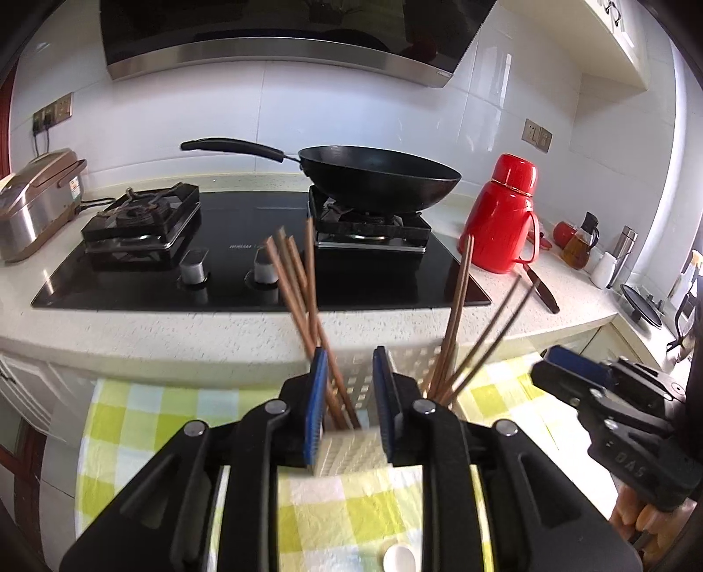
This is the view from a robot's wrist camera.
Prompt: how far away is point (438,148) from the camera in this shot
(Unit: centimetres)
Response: 74.5 cm

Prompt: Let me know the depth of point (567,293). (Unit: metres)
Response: 0.508 m

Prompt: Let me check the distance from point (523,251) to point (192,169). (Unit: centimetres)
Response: 97.8 cm

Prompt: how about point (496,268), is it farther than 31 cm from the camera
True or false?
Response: true

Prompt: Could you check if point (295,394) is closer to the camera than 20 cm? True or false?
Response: true

